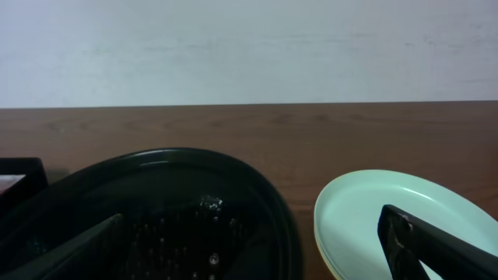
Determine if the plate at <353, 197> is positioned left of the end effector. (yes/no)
No.
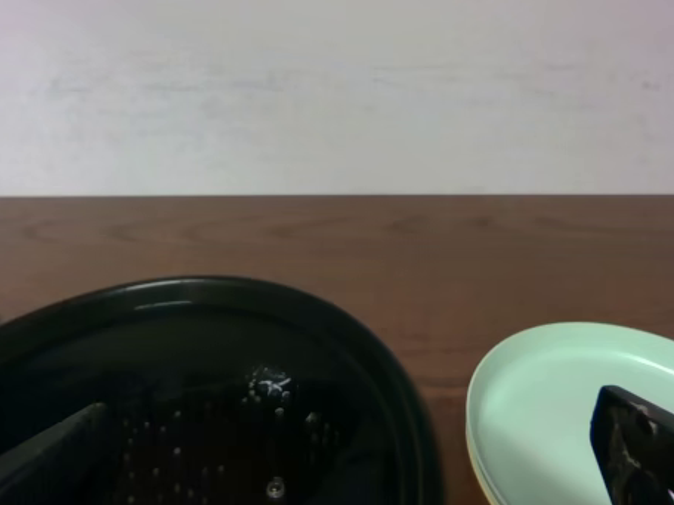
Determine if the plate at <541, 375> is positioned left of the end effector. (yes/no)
No.
